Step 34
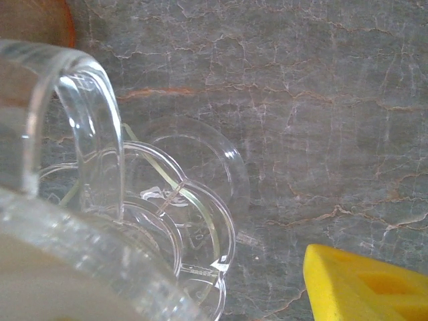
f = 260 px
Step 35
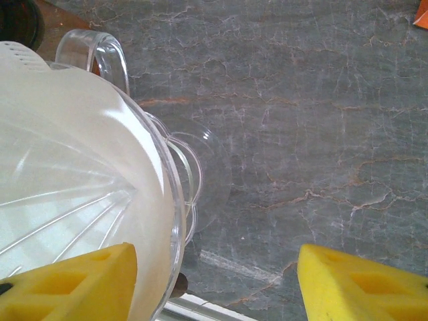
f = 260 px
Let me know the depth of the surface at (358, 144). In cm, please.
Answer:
25.5 centimetres.
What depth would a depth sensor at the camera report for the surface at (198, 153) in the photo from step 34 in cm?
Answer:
21.6 centimetres.
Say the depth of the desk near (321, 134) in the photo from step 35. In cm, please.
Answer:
25.9 centimetres.
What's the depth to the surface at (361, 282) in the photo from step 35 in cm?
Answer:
7.1 centimetres.
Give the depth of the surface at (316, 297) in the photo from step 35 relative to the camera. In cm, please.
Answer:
7.7 centimetres.
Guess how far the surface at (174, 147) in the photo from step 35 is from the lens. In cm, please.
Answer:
27.2 centimetres.
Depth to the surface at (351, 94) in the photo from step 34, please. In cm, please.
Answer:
20.3 centimetres.
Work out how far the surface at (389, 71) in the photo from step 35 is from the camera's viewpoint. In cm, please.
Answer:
25.2 centimetres.
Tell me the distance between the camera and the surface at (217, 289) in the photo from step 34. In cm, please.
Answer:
23.3 centimetres.
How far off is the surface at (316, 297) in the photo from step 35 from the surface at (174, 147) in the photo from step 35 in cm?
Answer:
21.5 centimetres.
